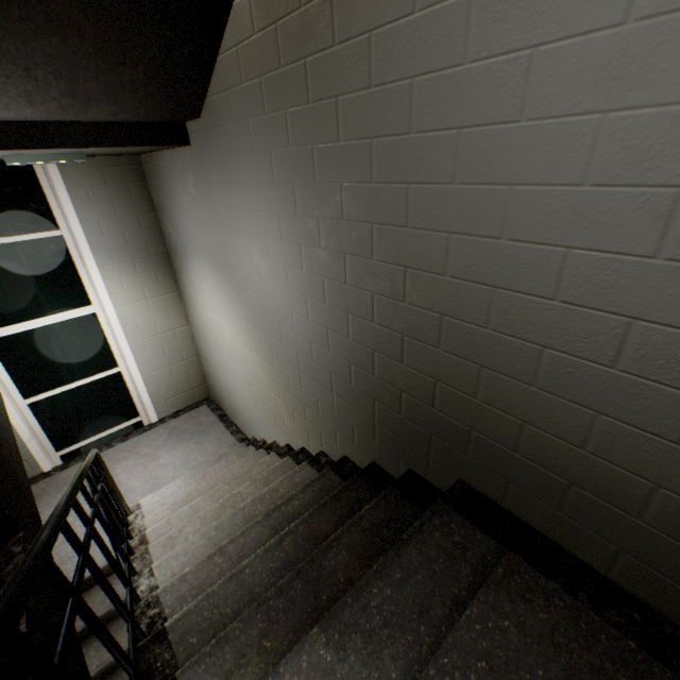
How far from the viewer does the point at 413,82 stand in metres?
1.18

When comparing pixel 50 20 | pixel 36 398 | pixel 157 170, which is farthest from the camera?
pixel 36 398

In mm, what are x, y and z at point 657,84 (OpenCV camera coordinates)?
(711, -573, 763)

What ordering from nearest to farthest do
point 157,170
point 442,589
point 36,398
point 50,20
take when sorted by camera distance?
point 442,589 → point 50,20 → point 157,170 → point 36,398

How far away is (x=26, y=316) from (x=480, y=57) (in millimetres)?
4787

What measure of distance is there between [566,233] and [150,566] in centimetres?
273

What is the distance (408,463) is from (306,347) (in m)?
1.03

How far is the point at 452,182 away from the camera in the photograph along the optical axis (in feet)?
3.93

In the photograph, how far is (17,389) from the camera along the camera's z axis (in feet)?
12.8

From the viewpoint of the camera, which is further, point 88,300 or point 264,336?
point 88,300

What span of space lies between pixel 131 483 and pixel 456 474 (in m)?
3.88

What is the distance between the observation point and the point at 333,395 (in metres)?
2.38

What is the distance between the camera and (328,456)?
278 centimetres

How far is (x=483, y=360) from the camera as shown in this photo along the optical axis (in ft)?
4.45

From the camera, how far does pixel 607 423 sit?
1090mm

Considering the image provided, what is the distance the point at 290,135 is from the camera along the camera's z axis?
5.78 feet

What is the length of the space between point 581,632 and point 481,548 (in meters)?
0.36

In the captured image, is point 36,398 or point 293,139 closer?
point 293,139

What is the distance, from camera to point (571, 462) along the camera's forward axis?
1.23m

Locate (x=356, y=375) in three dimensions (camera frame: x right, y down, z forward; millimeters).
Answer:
(100, 217, 2074)

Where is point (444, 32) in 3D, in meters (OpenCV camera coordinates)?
(0.32, -0.95, 1.05)

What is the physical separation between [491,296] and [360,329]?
79 centimetres

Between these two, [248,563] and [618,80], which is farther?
[248,563]
